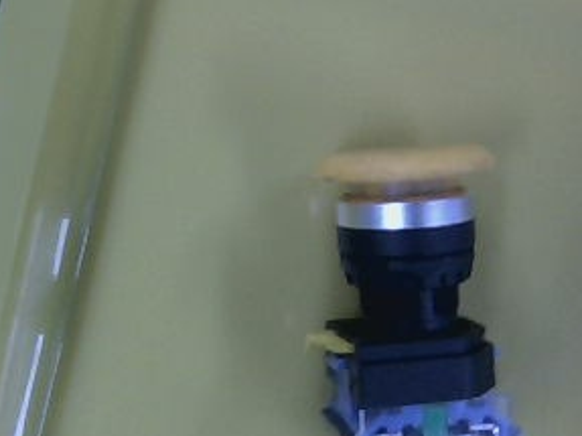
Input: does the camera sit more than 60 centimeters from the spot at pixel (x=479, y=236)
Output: No.
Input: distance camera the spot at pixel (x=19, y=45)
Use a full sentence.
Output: The spot at pixel (x=19, y=45) appears at a camera distance of 18.7 centimeters.
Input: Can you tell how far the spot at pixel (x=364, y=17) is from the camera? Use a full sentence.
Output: Along the camera's viewing axis, the spot at pixel (x=364, y=17) is 22.5 centimeters out.
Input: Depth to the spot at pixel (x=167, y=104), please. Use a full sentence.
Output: The camera is separated from the spot at pixel (x=167, y=104) by 22.0 centimeters.
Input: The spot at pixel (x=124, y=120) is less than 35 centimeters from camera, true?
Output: Yes.
